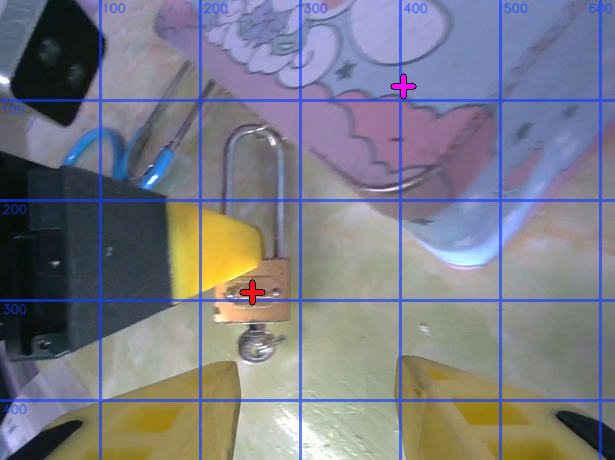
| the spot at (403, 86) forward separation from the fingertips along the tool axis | 19 millimetres |
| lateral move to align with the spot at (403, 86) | 19 millimetres right |
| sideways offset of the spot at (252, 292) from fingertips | 24 millimetres left |
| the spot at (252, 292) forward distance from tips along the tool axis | 53 millimetres |
